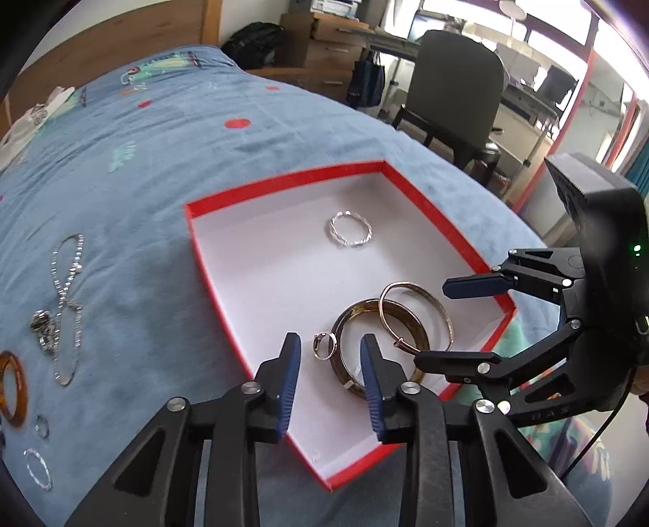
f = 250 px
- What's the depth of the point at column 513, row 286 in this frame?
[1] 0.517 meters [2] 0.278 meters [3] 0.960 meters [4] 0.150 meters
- [4] 0.150 meters
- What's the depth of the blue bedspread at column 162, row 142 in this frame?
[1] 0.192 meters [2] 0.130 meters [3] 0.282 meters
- [3] 0.282 meters
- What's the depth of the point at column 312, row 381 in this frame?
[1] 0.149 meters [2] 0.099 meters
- [1] 0.149 meters
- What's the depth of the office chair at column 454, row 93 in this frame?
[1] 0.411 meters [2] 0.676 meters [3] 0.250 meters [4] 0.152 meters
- [2] 0.676 meters
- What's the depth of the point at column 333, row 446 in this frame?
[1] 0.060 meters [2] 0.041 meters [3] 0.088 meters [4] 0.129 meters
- [4] 0.129 meters
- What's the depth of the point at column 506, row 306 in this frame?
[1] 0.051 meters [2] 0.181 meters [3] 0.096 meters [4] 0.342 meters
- [2] 0.181 meters
